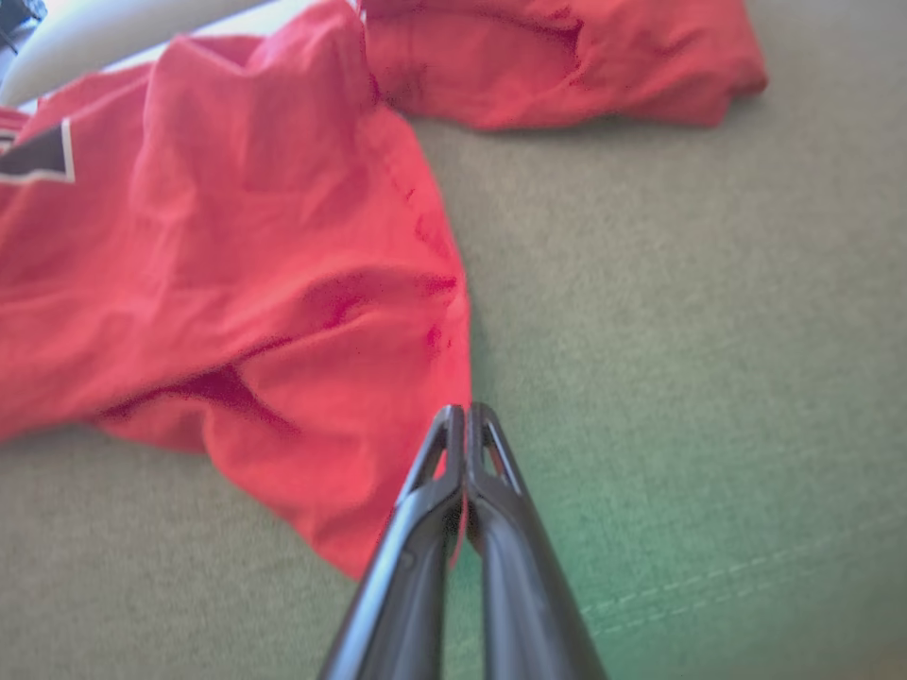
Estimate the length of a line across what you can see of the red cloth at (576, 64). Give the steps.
Real size: about 14.0 cm
Endpoints: (370, 64), (763, 64)
Apparent size = 763 - 370 = 393 px
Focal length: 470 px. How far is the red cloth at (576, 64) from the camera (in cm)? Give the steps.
Depth = focal length * real size / apparent size = 470 * 14.0 / 393 = 16.7 cm
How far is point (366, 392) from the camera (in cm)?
13.7
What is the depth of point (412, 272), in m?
0.14
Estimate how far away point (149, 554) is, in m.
0.14
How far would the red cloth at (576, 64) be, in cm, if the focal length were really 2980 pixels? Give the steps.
Depth = focal length * real size / apparent size = 2980 * 14.0 / 393 = 106.2 cm
